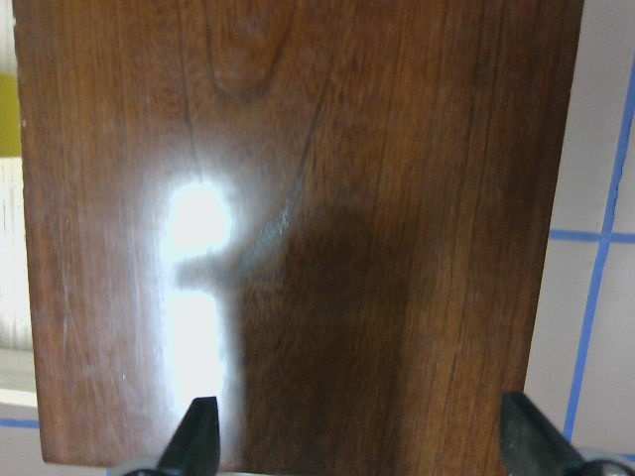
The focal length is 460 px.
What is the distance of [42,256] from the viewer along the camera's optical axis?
22.9cm

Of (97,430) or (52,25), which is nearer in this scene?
(52,25)

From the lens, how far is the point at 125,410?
0.810 feet

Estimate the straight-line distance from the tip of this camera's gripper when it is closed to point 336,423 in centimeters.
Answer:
9.7

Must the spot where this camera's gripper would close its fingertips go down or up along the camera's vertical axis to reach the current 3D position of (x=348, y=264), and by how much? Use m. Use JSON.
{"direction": "up", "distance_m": 0.045}

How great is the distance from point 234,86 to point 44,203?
109mm

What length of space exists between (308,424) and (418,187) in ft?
0.454

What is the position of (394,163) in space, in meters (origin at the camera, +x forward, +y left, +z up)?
(0.219, -0.035, 0.037)

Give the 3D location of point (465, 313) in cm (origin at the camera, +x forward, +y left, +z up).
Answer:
(23.4, -7.4, -3.8)

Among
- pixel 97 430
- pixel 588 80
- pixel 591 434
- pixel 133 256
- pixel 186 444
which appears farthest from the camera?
pixel 591 434

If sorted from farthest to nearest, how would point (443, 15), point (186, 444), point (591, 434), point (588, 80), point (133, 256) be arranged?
1. point (591, 434)
2. point (588, 80)
3. point (133, 256)
4. point (443, 15)
5. point (186, 444)

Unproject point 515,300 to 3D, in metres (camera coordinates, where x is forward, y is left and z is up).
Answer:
(0.232, -0.098, -0.031)

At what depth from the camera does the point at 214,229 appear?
8.90 inches

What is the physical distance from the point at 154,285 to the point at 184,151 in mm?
69

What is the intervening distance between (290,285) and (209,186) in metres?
0.062

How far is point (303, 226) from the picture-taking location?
22.6 cm

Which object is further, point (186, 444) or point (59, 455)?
point (59, 455)

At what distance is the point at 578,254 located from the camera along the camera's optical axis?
0.445 m

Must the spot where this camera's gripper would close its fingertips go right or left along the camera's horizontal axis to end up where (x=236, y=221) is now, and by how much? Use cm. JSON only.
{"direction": "left", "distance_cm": 5.3}

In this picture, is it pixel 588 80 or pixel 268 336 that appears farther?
pixel 588 80

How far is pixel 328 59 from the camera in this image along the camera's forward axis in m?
0.210

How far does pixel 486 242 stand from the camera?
0.742 ft

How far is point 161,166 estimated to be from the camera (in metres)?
0.220

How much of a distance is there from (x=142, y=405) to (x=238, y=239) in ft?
0.348

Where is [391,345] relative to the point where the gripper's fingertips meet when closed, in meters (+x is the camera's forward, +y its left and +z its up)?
(0.078, -0.024, 0.003)

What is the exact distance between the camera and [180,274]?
0.757 feet

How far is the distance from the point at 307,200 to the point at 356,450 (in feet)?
0.457
